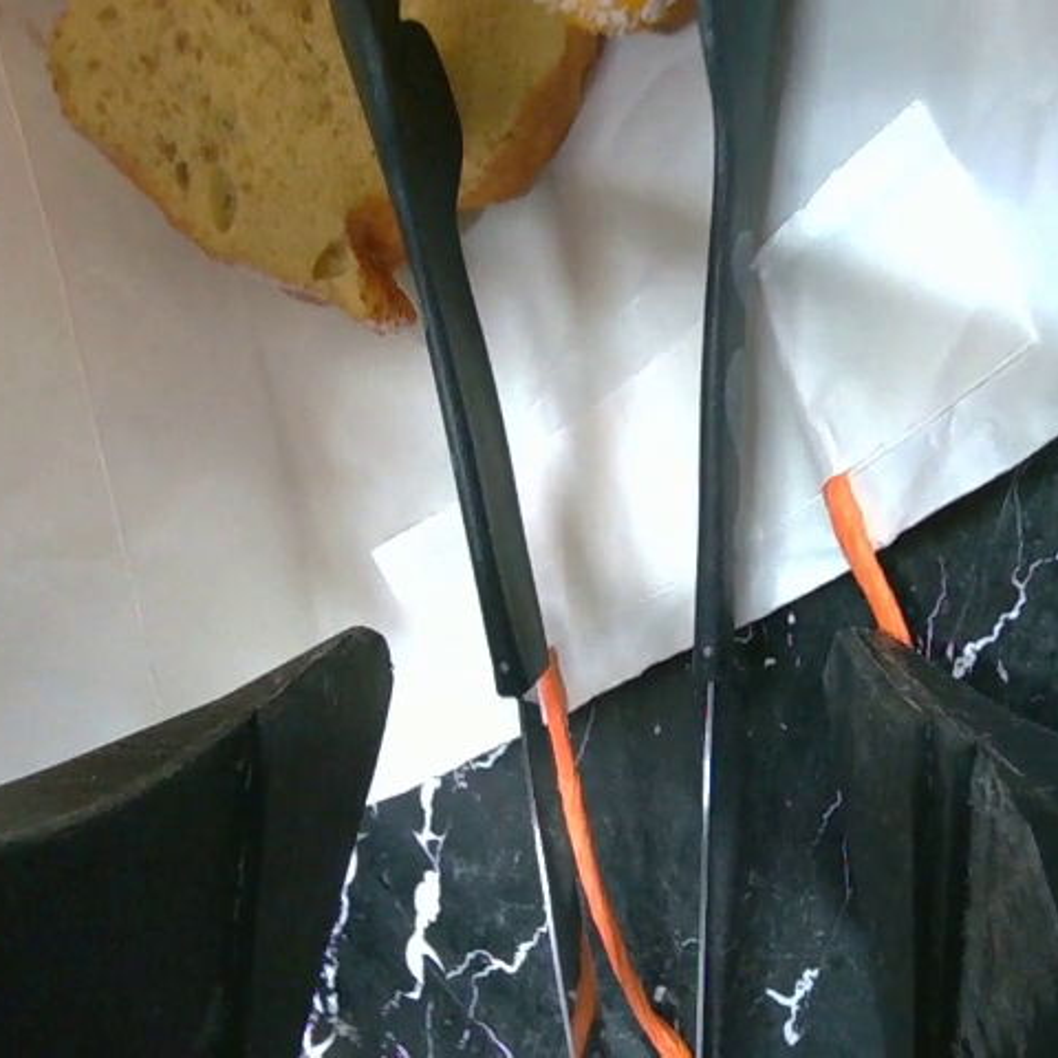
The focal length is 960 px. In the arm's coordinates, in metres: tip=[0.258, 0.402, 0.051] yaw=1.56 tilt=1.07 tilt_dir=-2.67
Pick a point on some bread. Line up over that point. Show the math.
Bread: at (199, 82)
Spot straight below the gripper: (726, 633)
Offset right in the picture ≈ -0.088 m
Offset up in the picture ≈ 0.108 m
Picture right, in the arm's axes = (cos(yaw), sin(yaw)) = (cos(1.56), sin(1.56)) = (0.011, 1.000)
Picture up, in the arm's axes = (-sin(yaw), cos(yaw)) = (-1.000, 0.011)
Move = offset right · picture right + offset up · picture up = -0.088 · (0.011, 1.000) + 0.108 · (-1.000, 0.011) = (-0.109, -0.087) m
New position = tip + move = (0.258, 0.402) + (-0.109, -0.087) = (0.149, 0.315) m
Length of the move = √((-0.109)² + (-0.087)²) = 0.139 m
Lined up before moving (within 0.02 m)? 0.139 ≥ 0.02, so no
